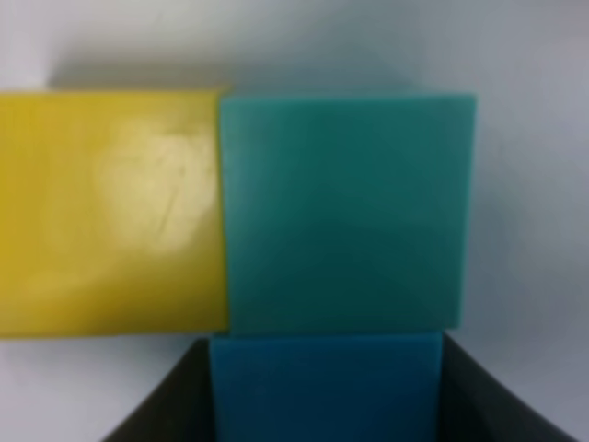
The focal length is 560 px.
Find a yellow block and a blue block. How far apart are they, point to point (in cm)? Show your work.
Yellow block: at (111, 212), depth ≈ 8.8 cm
Blue block: at (327, 388), depth ≈ 10.1 cm
Difference in the image plane ≈ 4.7 cm
Depth difference = 10.1 - 8.8 = 1.3 cm
Total distance = √(difference in the image plane² + depth difference²) = √(4.7² + 1.3²) = 4.9 cm
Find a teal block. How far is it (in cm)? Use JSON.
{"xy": [345, 212], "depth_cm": 9.1}
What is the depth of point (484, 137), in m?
0.129
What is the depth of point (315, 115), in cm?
8.6
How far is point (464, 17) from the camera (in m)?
0.123
